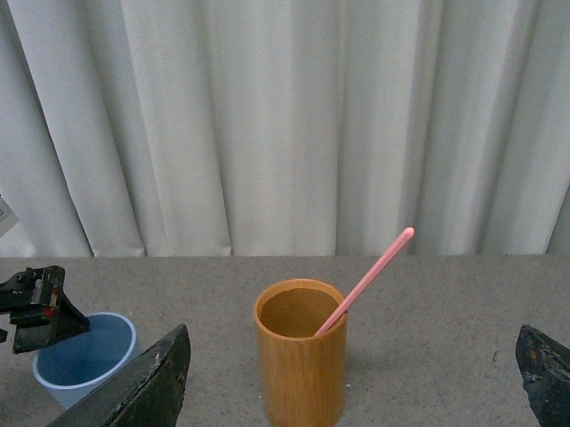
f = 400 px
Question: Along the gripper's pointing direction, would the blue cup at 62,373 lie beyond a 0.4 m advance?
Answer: no

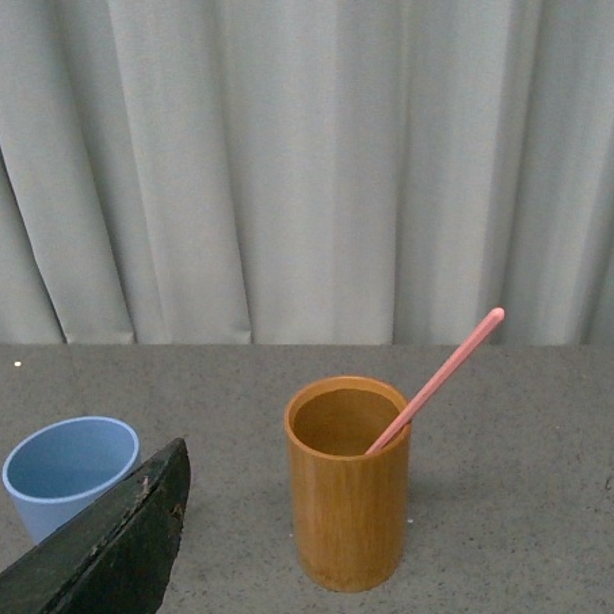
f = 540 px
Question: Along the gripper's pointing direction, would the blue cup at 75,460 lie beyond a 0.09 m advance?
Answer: yes

